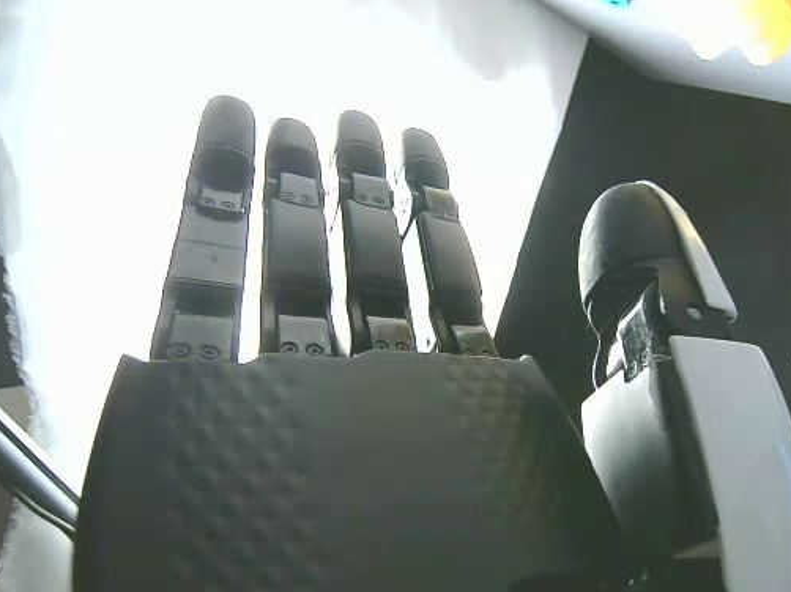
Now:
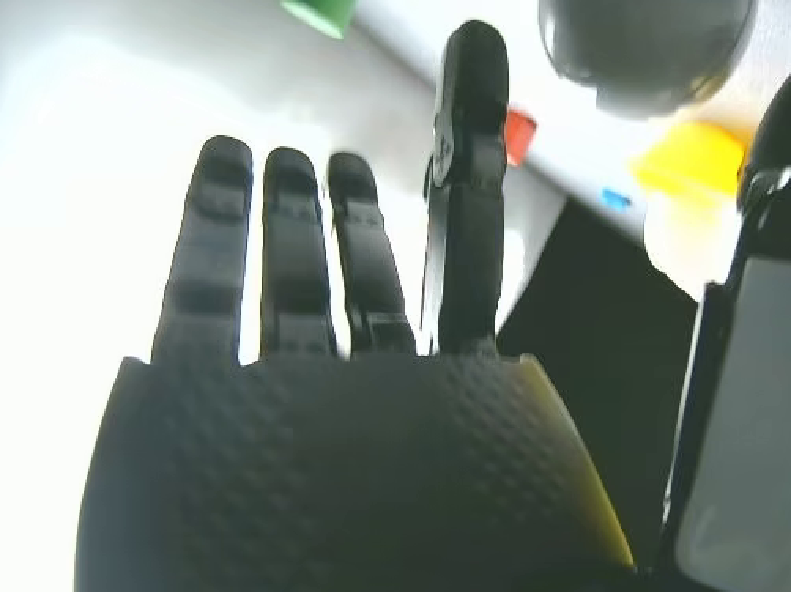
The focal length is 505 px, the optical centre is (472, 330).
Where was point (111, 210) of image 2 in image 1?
[139, 69]
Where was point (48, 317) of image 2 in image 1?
[109, 172]
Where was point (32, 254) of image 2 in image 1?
[85, 113]
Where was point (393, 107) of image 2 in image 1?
out of view
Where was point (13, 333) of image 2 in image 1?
[85, 187]
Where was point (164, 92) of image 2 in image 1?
out of view
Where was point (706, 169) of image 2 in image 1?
out of view
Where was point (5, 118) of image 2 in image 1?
out of view
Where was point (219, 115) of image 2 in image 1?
out of view
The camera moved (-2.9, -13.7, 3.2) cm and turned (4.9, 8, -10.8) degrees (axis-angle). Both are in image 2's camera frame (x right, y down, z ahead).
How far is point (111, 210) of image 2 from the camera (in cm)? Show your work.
Same point in image 1: (139, 69)
Lens distortion: too large to triangulate
Estimated depth: about 30.9 cm
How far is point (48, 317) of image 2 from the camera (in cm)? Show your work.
Same point in image 1: (109, 172)
Lens distortion: too large to triangulate
Estimated depth: about 30.9 cm
